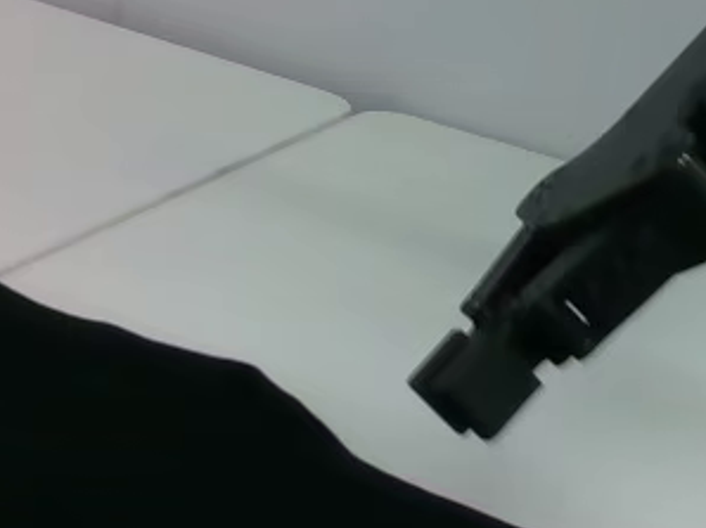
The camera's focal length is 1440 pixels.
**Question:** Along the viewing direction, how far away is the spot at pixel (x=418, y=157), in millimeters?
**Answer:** Approximately 796 mm.

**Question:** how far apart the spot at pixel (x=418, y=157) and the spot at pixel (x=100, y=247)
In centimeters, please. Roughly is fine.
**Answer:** That's roughly 24 cm.

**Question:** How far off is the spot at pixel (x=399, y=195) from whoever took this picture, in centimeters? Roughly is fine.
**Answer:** Roughly 73 cm.

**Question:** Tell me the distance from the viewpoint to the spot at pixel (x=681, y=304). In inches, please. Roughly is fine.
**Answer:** It's 26 in away.

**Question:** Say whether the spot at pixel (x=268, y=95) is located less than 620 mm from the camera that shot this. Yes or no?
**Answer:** no

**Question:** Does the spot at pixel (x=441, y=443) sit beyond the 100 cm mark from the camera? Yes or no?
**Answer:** no

